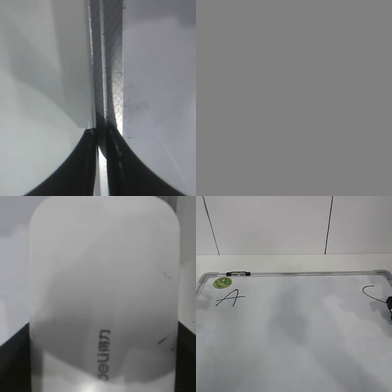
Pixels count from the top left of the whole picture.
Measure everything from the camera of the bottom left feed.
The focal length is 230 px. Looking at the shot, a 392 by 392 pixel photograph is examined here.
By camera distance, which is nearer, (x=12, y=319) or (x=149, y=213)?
(x=149, y=213)

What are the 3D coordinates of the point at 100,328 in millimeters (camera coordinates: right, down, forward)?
(1, 14, 95)

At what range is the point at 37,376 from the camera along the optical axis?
0.098m

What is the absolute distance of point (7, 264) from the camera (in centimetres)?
13.9

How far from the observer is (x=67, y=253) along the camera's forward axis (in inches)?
3.63

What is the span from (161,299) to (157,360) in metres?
0.025

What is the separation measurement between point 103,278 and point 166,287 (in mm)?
26

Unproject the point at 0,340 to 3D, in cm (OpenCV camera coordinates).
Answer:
(-6.2, 2.9, 15.1)

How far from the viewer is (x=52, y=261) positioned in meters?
0.093

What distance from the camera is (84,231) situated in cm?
9.1

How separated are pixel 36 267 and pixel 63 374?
1.78 inches

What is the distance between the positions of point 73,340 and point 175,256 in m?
0.053

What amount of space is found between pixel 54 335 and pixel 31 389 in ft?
0.083

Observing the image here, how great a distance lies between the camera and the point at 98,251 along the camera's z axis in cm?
9.2

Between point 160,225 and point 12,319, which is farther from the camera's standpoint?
point 12,319

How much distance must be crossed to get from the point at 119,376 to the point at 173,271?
0.159ft

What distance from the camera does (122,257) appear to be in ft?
0.301

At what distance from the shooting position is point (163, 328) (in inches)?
3.72

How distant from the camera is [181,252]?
0.470 ft

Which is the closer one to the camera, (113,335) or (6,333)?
(113,335)

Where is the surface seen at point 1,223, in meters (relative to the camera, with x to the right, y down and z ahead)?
(-0.055, -0.041, 0.134)
